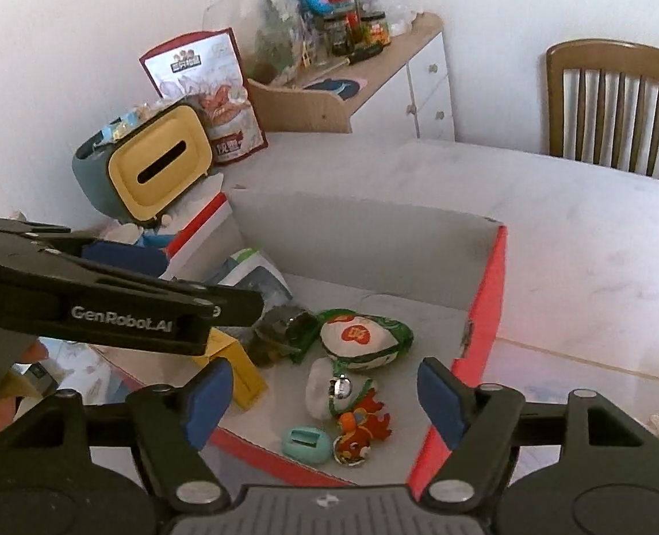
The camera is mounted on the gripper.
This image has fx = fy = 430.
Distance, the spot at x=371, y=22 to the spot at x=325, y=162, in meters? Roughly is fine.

About 0.51 m.

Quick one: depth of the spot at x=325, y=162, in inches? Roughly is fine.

About 25 in.

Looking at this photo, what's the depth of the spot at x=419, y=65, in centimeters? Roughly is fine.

About 90 cm.

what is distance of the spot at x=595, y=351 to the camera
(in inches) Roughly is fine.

About 12 in.

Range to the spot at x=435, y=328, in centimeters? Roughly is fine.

About 37 cm.

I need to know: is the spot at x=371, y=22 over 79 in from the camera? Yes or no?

No.

